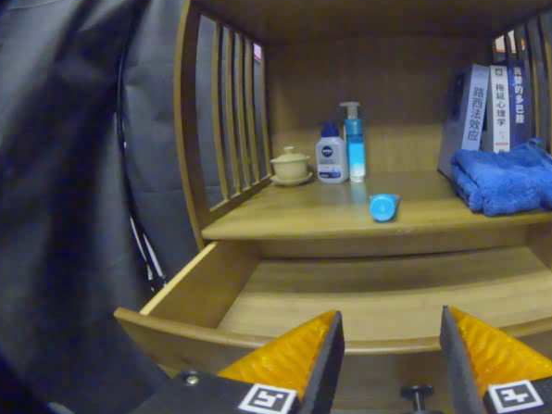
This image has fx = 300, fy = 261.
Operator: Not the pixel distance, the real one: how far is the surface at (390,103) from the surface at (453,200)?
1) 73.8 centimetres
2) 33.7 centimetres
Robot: 2
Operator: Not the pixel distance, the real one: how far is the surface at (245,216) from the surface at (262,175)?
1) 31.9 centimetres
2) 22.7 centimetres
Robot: 2
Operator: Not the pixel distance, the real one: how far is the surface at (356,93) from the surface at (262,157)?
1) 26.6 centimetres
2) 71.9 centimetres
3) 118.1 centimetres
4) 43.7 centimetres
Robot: 1
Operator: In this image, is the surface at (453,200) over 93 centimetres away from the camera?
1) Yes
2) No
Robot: 2
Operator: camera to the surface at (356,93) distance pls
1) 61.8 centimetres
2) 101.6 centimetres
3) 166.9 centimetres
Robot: 1
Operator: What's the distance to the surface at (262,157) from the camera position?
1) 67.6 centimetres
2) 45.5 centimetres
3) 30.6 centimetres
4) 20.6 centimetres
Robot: 1
